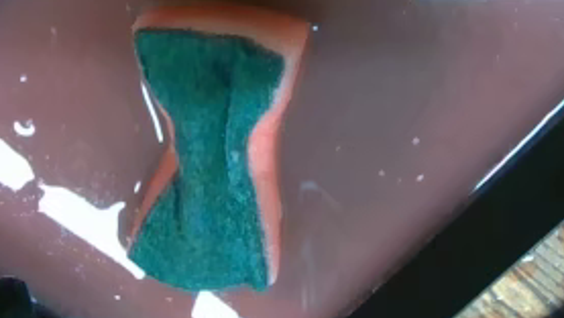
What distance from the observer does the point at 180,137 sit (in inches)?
8.23

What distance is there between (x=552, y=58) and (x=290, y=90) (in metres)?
0.092

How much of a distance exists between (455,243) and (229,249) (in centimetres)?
8.0

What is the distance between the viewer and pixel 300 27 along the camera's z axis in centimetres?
21.5

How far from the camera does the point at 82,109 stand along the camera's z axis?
233mm

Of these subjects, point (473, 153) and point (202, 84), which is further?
point (473, 153)

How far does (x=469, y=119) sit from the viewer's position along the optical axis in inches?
9.05

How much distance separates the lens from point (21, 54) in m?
0.225

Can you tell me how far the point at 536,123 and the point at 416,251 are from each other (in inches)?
2.63

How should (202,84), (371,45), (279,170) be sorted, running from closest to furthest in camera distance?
(202,84)
(371,45)
(279,170)

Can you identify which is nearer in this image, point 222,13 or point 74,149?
point 222,13

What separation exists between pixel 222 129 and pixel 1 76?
81mm

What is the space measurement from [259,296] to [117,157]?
3.01 inches

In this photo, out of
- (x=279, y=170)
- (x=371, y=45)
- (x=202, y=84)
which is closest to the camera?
(x=202, y=84)

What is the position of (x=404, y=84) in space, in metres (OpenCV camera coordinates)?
(0.043, -0.026, 0.225)

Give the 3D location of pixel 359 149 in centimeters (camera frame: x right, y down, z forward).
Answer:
(2.8, -0.4, 23.7)

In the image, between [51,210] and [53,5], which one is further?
[51,210]

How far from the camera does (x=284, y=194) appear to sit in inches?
9.68

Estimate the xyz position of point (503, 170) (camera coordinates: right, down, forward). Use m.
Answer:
(0.081, 0.004, 0.237)

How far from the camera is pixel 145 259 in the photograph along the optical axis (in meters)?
0.232

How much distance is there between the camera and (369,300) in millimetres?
262

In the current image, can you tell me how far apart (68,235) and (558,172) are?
176mm

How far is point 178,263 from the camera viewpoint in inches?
9.02
